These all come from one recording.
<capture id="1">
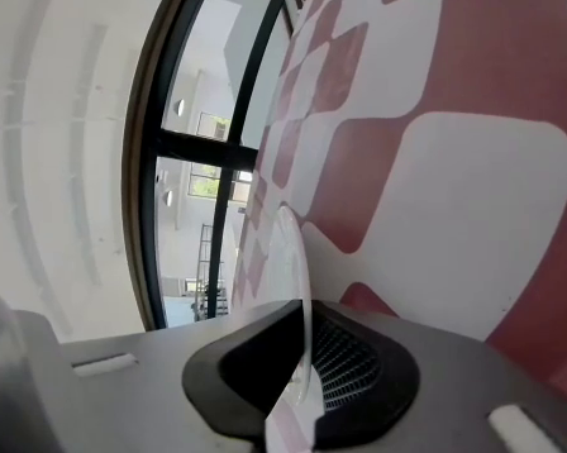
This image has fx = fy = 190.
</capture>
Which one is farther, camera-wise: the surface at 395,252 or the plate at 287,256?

plate at 287,256

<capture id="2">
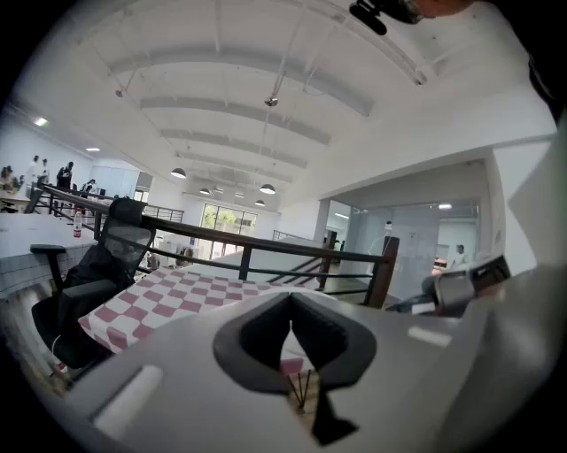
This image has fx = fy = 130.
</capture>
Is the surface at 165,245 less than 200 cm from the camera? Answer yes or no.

no

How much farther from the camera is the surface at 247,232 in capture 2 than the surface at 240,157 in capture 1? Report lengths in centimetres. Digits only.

526.4

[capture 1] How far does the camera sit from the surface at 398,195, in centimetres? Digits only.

7.8

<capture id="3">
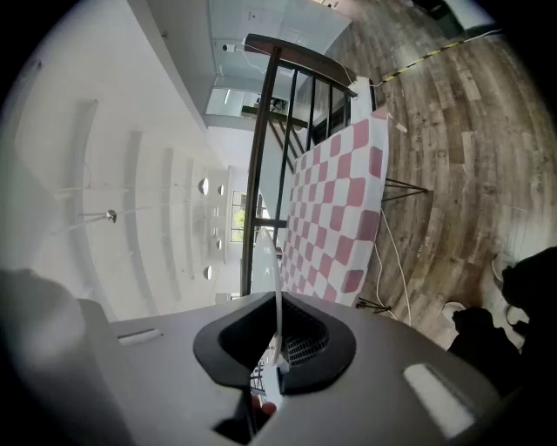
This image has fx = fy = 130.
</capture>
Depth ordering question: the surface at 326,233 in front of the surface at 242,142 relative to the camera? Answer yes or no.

yes

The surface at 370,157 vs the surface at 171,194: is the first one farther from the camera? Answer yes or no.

no

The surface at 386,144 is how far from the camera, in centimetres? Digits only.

26.8

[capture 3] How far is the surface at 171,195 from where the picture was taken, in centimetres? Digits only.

335.7

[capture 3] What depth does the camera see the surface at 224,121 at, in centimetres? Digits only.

260.8

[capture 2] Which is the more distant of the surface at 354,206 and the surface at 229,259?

surface at 354,206

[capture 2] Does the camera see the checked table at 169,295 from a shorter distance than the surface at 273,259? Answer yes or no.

yes

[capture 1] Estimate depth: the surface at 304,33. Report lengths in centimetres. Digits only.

20.1

